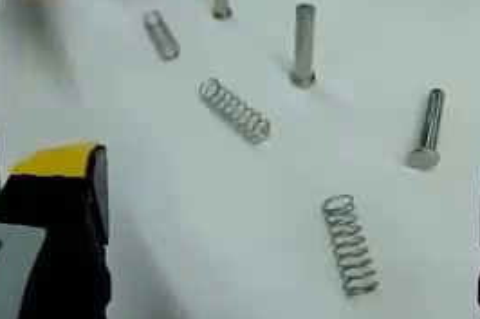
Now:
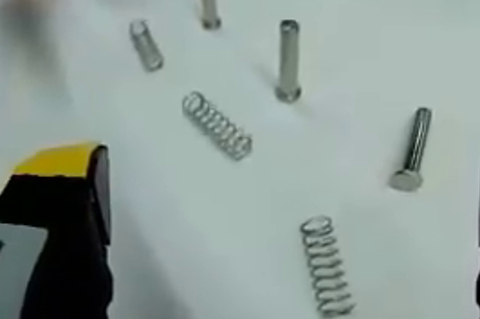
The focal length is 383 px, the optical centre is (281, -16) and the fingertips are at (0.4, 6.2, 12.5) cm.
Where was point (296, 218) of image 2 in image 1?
[317, 198]
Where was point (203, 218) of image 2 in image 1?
[223, 202]
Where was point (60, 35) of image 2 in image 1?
[69, 29]
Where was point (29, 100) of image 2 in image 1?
[40, 92]
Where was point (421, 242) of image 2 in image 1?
[439, 219]
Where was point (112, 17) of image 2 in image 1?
[124, 9]
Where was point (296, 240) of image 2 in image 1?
[319, 219]
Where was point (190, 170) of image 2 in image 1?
[208, 155]
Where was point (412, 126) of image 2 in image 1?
[426, 106]
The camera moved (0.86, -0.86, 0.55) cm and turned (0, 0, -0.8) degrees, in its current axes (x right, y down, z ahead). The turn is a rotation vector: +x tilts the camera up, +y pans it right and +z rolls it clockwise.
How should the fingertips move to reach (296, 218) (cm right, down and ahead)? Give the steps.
Same point in image 1: (317, 198)
Lens distortion: too large to triangulate
Estimated depth ≈ 16.8 cm
Right of the camera ≈ 0.8 cm
Down from the camera ≈ 11.9 cm
Offset = (right, down, depth) - fingertips = (0.8, 11.9, 16.8) - (0.4, 6.2, 12.5) = (0.4, 5.7, 4.3) cm
Would closing now pinch that exact spot? no
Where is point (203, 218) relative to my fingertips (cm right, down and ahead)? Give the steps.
Same point in image 1: (223, 202)
Lens distortion: too large to triangulate
Estimated depth ≈ 16.6 cm
Right of the camera ≈ -4.0 cm
Down from the camera ≈ 12.0 cm
Offset = (right, down, depth) - fingertips = (-4.0, 12.0, 16.6) - (0.4, 6.2, 12.5) = (-4.4, 5.8, 4.1) cm
Would closing now pinch that exact spot? no
